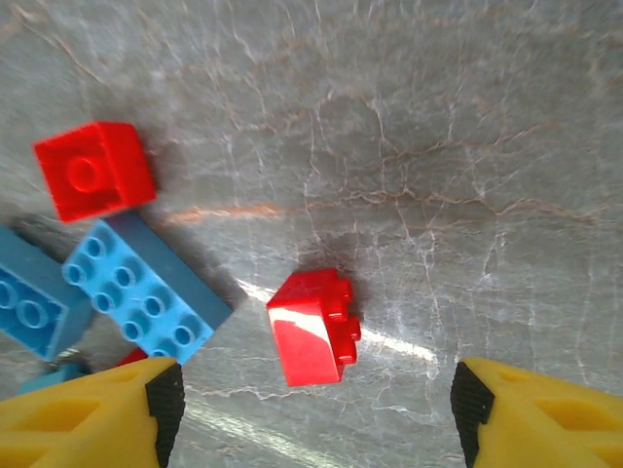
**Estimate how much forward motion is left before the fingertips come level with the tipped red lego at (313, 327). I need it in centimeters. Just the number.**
3

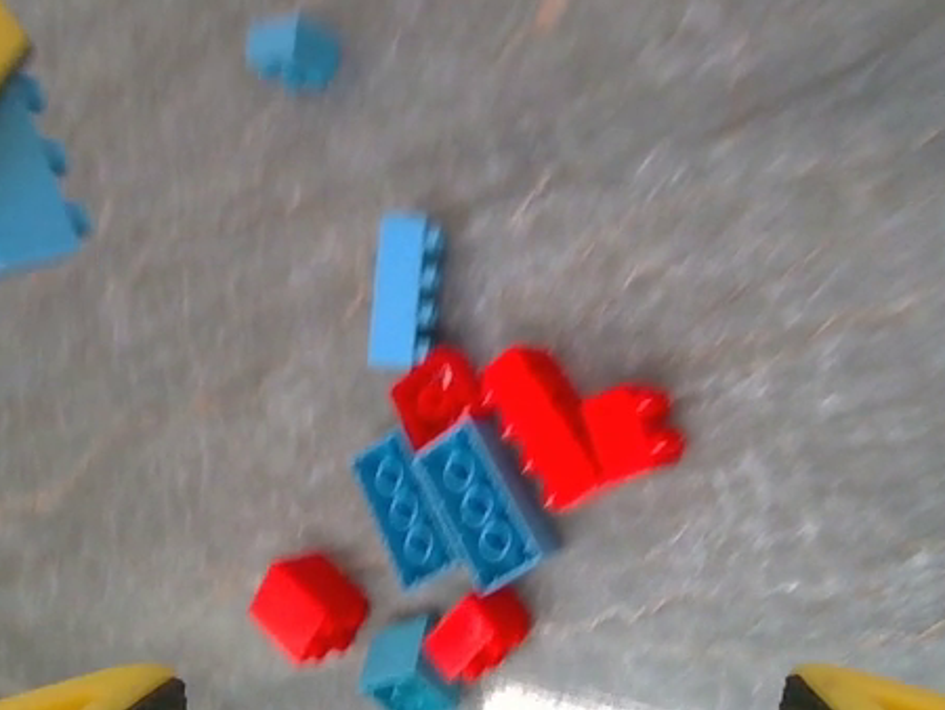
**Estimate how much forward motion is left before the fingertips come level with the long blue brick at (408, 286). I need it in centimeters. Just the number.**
26

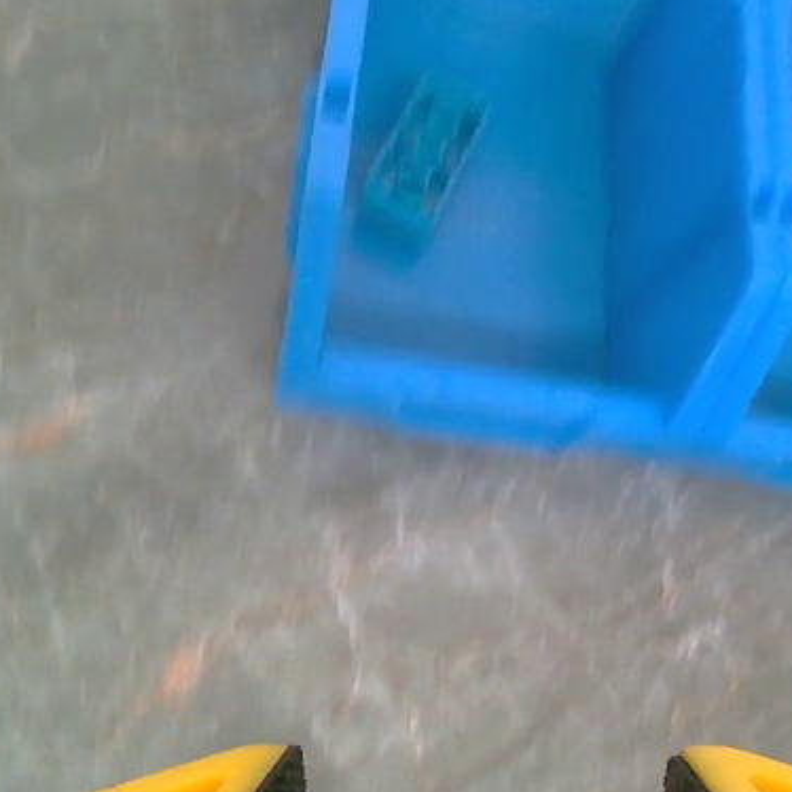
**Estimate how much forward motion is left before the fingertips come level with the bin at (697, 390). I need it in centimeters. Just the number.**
21

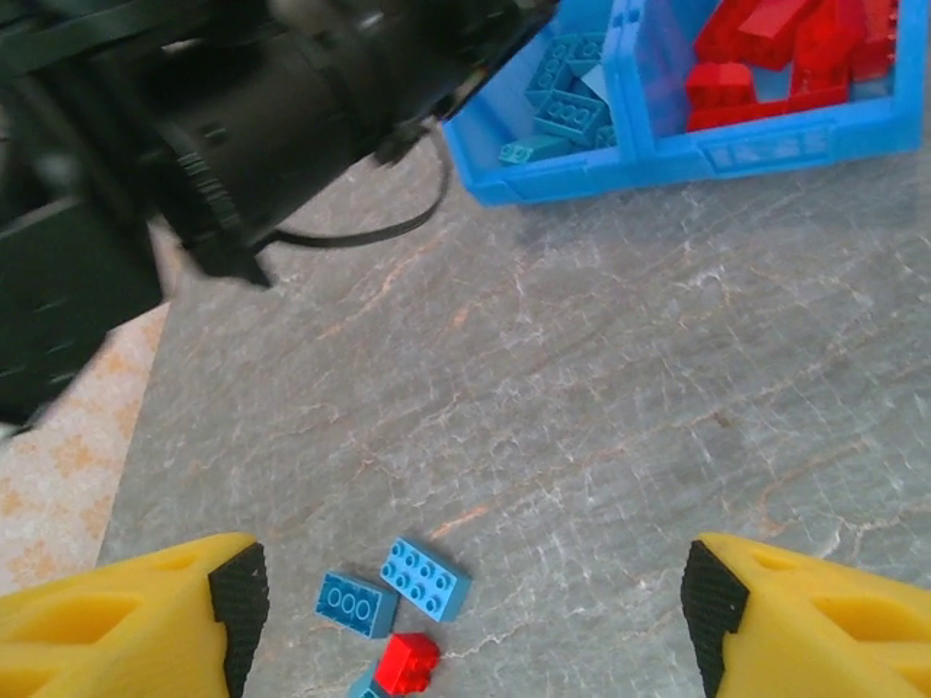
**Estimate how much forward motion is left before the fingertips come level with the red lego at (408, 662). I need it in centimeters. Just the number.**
17

